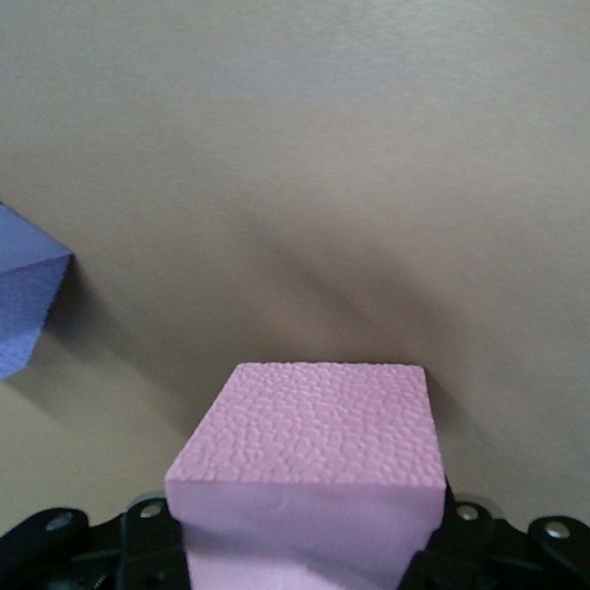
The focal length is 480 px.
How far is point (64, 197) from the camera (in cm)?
15.8
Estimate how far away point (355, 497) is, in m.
0.099
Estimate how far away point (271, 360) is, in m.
0.163
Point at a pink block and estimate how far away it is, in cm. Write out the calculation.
Position in the image: (311, 461)
Opposite edges: (166, 477), (442, 473)
Apparent size = sqrt((442 - 166)^2 + (477 - 473)^2) = 276 px
Real size ≈ 5.9 cm
Distance = focal length * real size / apparent size = 480 * 5.9 / 276 = 10.3 cm
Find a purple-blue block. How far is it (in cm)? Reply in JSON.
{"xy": [11, 264], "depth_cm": 14.3}
